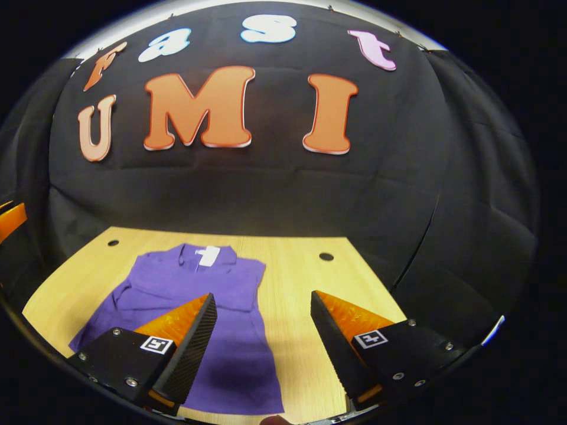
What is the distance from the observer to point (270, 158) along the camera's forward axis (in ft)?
1.808

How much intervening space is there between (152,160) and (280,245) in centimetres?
56.5

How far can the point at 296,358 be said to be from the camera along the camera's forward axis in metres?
0.248

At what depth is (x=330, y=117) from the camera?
49.3 cm

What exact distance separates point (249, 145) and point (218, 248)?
38.9cm

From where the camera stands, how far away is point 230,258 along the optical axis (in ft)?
1.826

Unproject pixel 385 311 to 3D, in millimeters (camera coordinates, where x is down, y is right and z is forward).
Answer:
(279, 275, 371)

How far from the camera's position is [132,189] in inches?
21.00

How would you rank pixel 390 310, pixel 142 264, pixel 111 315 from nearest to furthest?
pixel 111 315
pixel 390 310
pixel 142 264

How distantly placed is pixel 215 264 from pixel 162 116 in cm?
54.0

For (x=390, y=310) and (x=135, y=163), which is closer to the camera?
(x=390, y=310)

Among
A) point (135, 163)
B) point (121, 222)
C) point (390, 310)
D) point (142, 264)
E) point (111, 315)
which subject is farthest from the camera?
point (121, 222)

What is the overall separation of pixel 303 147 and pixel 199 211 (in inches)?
17.01

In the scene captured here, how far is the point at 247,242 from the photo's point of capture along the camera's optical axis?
0.690 m

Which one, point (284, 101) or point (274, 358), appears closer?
point (274, 358)

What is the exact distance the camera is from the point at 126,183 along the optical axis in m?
0.515

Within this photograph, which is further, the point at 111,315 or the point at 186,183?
the point at 186,183

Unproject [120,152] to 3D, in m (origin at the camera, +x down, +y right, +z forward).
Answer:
(-0.249, -0.552, 0.445)

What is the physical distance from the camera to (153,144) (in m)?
0.458

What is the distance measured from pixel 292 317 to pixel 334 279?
0.204 m

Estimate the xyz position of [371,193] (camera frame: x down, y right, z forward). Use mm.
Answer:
(-82, 329, 655)

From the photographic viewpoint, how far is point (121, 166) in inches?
18.66

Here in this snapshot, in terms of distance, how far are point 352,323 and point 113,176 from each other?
81.2 centimetres
